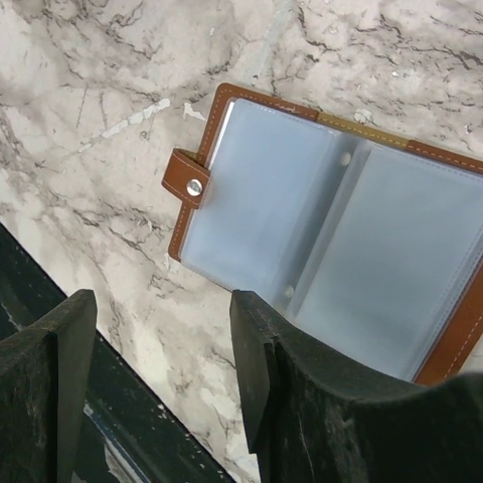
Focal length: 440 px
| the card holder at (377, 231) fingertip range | 10.1 cm |
